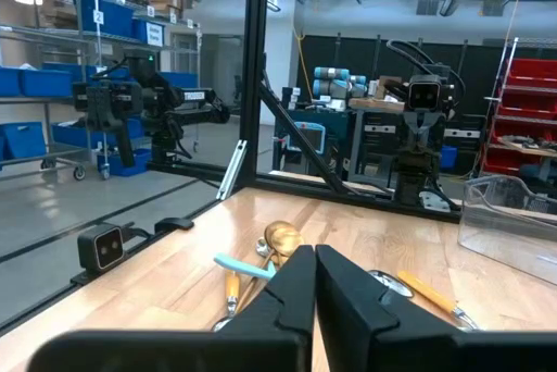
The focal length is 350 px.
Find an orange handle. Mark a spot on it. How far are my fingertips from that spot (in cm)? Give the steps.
Where the fingertips would meet: pixel (313, 256), depth ≈ 10.9 cm
Orange handle: pixel (408, 277), depth ≈ 46.6 cm
Ahead = object depth - fingertip depth = 46.6 - 10.9 = 35.7 cm
Right of the fingertips ≈ 16.1 cm
Down from the fingertips ≈ 8.9 cm
Distance = √(ahead² + right² + down²) = √(35.7² + 16.1² + 8.9²) = 40.2 cm
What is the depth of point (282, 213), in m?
0.661
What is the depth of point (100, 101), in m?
0.760
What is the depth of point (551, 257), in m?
0.547
